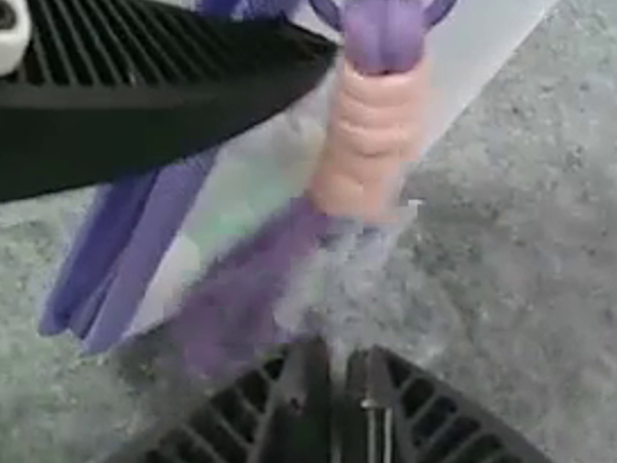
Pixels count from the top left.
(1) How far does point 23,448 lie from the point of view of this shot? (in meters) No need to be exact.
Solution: 0.32 meters
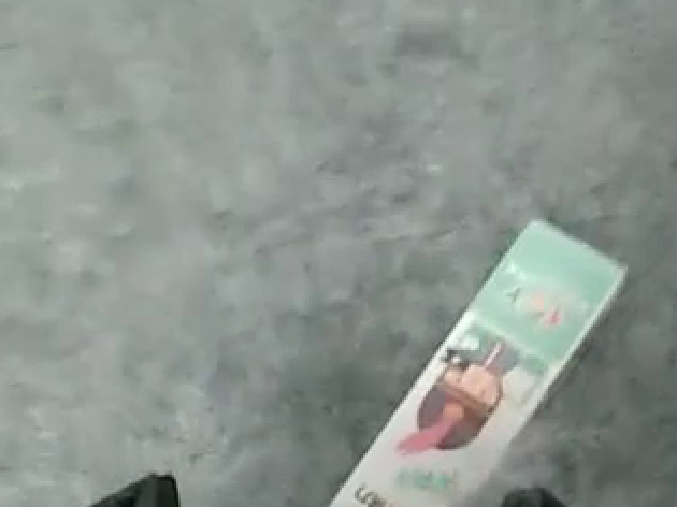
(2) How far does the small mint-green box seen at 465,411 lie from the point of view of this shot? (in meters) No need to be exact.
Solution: 0.15 meters
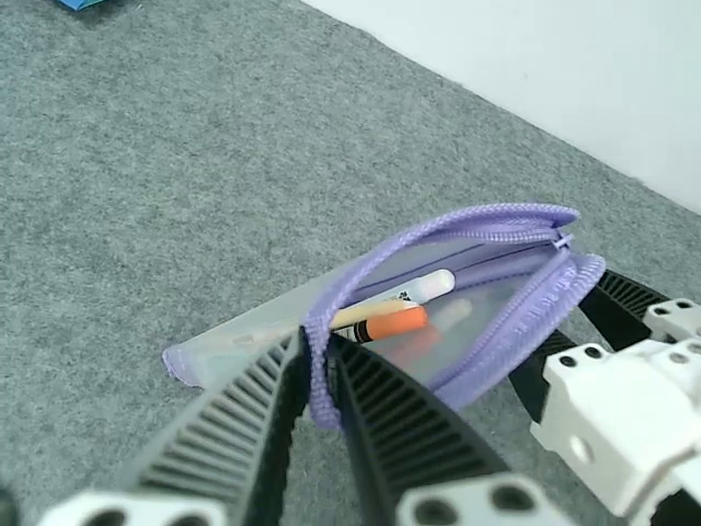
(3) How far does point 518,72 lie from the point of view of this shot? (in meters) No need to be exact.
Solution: 0.46 meters
